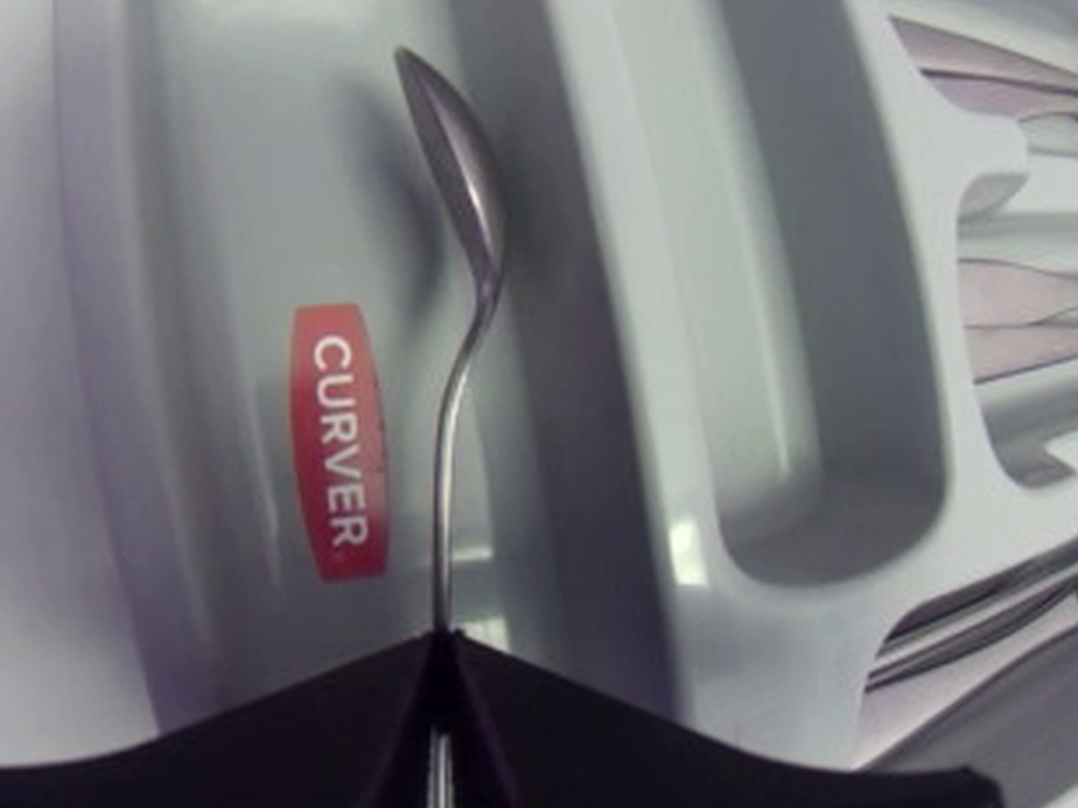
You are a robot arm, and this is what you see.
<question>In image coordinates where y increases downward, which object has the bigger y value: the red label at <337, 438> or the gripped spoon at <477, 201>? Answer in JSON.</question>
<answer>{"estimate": "the red label"}</answer>
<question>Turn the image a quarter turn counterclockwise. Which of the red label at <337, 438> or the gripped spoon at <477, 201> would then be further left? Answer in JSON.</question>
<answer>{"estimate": "the gripped spoon"}</answer>
